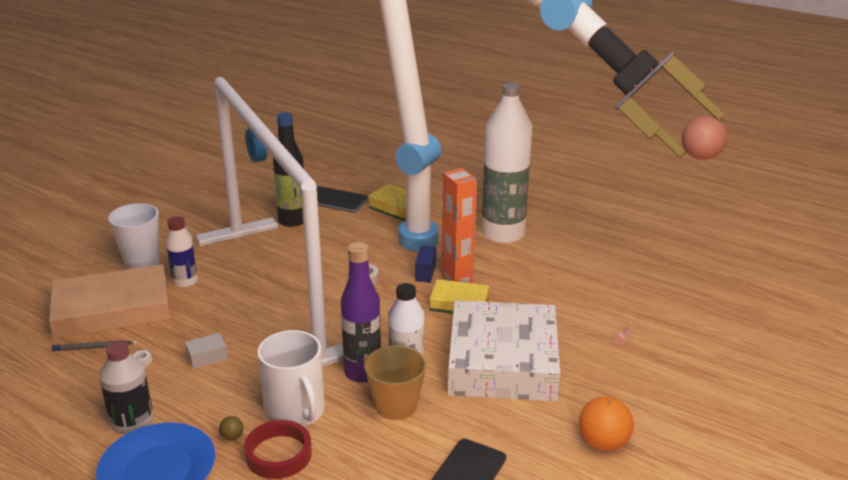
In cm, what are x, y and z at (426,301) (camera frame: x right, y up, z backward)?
(0.4, -11.0, -164.3)

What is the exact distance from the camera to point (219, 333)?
4.970 ft

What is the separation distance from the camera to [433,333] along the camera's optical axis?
1562 mm

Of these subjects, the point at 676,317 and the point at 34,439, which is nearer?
the point at 34,439

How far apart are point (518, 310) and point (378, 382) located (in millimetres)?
308

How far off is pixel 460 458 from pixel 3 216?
115.6cm

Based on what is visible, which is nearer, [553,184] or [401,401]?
[401,401]

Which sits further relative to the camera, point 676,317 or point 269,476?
point 676,317

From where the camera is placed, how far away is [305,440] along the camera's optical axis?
1304 mm

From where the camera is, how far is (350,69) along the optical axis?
264.2 centimetres

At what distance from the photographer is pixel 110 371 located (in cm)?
130.1

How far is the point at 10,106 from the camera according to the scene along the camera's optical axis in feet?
7.871

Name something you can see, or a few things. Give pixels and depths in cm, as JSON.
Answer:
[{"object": "phone", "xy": [340, 199], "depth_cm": 195.2}, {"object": "pen", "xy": [86, 345], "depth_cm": 151.5}]

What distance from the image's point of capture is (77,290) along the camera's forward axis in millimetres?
1603

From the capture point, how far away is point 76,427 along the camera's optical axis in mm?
1360

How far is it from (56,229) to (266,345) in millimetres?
729

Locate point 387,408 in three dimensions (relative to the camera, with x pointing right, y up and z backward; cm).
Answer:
(-5.4, -24.9, -136.1)

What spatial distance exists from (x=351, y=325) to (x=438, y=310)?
0.836ft
